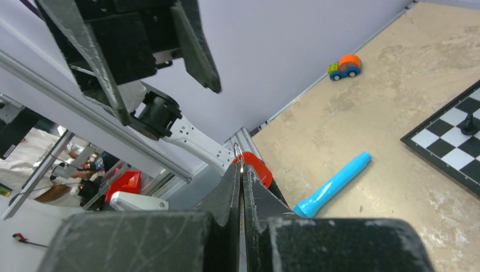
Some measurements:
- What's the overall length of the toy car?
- About 0.096 m
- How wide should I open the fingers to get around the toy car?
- About 0.059 m
